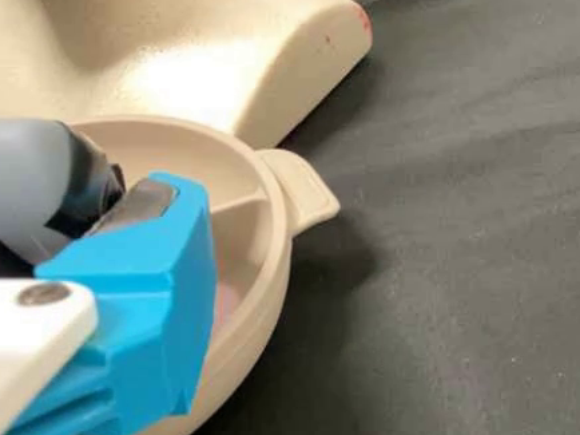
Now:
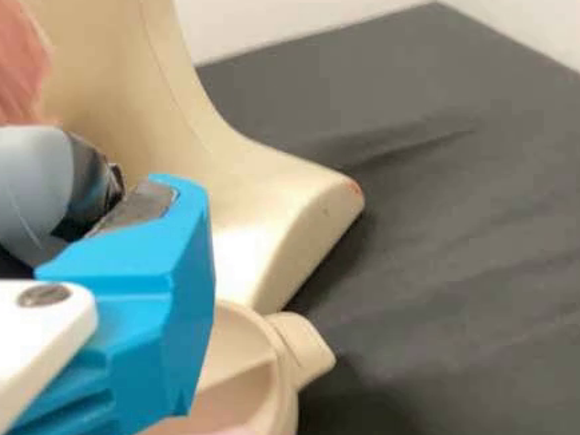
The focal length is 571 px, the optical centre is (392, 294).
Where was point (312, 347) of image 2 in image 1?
[309, 191]
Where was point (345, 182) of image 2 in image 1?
[352, 7]
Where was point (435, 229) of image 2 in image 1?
[457, 81]
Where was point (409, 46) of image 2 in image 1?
out of view
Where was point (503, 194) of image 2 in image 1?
[540, 47]
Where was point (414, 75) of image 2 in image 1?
out of view
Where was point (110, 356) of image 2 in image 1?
on the gripper
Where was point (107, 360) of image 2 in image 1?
on the gripper
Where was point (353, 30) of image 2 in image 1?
out of view
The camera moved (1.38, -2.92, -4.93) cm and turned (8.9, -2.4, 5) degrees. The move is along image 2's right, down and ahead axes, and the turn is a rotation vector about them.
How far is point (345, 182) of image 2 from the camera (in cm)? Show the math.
In image 1: (352, 7)
Lens distortion: small
With the camera's turn undone = (352, 7) rotated by (-8.9, 2.4, -5) degrees = (358, 115)
Disparity in y = 115 − 182 = -67 px
Pixels from centre = 115 − 294 = -179 px
Depth = (focal length × move down − pixels from centre × move ahead) / disparity = (571 × (-2.92) − (-179) × (-4.93)) / (-67) = (-1667.32 − 882.47) / (-67) = -2549.79 / (-67) = 38.1 cm
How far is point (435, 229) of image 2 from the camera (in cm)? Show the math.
In image 1: (457, 81)
Lens distortion: small
With the camera's turn undone = (457, 81) rotated by (-8.9, 2.4, -5) degrees = (464, 171)
Disparity in y = 171 − 229 = -58 px
Pixels from centre = 171 − 294 = -123 px
Depth = (focal length × move down − pixels from centre × move ahead) / disparity = (571 × (-2.92) − (-123) × (-4.93)) / (-58) = (-1667.32 − 606.39) / (-58) = -2273.71 / (-58) = 39.2 cm
